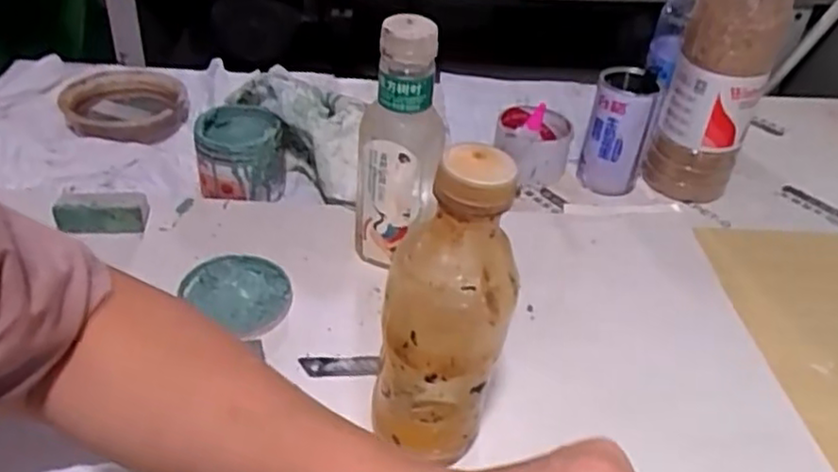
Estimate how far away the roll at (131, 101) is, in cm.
76.4
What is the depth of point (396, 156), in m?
0.505
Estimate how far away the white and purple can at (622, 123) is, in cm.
72.3
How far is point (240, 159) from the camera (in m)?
0.635
